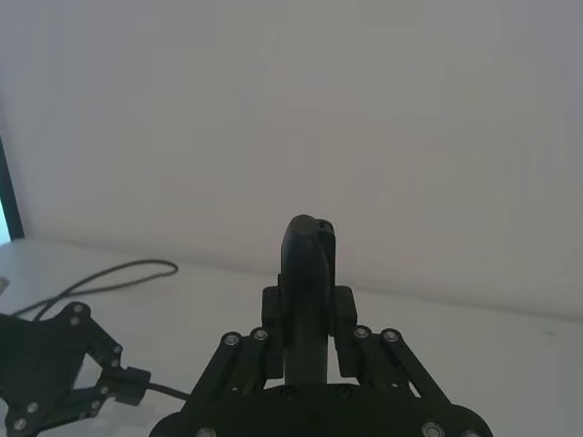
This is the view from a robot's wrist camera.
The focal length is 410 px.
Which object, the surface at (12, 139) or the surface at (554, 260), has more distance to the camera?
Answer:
The more distant is the surface at (12, 139).
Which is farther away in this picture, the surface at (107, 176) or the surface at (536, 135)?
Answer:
The surface at (107, 176), I'd say.
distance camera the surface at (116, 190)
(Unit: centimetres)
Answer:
That's 71.2 cm.
